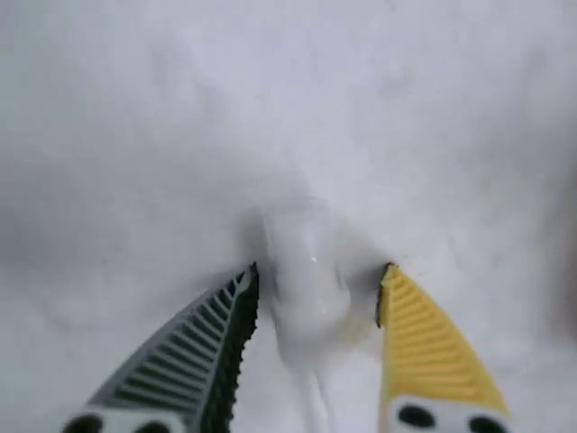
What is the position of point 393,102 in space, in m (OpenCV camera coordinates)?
(0.027, -0.030, 0.105)

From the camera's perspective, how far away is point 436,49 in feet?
0.333

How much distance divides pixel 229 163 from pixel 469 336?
0.291 feet

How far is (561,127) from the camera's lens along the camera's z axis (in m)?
0.107

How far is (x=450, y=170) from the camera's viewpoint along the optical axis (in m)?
0.110

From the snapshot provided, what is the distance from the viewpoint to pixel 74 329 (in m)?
0.122

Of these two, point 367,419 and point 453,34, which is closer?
point 453,34

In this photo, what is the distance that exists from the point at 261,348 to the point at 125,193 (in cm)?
6.1

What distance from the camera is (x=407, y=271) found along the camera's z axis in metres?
0.119

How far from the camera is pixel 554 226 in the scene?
0.377ft

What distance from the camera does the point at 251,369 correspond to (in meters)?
0.127

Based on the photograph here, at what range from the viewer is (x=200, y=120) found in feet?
0.347

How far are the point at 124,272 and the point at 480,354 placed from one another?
110 millimetres

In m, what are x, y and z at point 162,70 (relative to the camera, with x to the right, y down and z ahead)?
(-0.032, -0.037, 0.103)

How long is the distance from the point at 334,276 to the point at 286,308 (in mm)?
16

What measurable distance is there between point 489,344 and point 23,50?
0.501 ft

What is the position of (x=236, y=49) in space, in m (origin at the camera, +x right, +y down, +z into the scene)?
(-0.013, -0.042, 0.101)

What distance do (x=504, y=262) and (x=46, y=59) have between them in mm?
134

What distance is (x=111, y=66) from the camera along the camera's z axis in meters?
0.102
